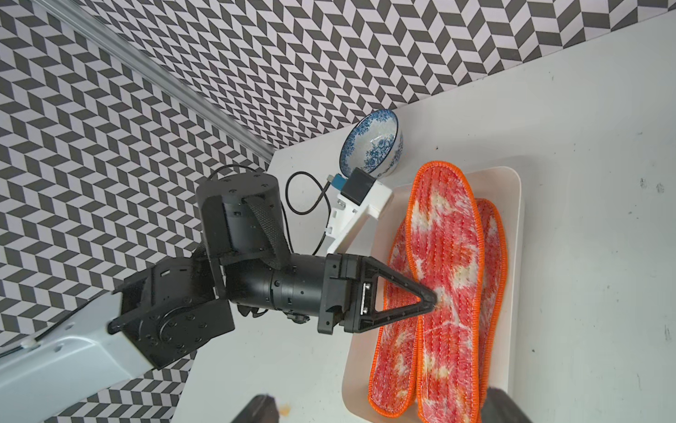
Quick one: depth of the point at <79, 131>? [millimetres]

I'd estimate 633 millimetres.

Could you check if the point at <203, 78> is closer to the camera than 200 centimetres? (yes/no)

Yes.

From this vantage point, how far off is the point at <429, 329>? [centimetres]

Approximately 29.1 centimetres.

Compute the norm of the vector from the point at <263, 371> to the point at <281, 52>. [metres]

Straight line: 0.511 metres.

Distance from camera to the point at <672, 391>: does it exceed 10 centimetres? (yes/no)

Yes.

